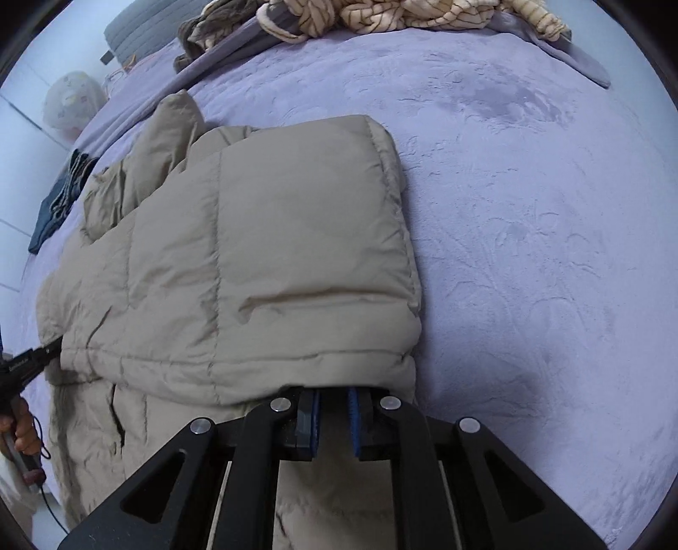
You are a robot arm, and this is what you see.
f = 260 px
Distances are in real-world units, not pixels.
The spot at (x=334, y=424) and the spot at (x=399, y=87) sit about 28cm from each other.
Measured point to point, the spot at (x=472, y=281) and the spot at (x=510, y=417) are 8cm apart.
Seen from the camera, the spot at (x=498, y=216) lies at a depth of 14cm.
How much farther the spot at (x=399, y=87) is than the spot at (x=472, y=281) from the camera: 6cm.
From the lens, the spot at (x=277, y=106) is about 23cm away.
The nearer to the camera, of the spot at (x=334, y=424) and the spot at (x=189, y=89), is the spot at (x=334, y=424).
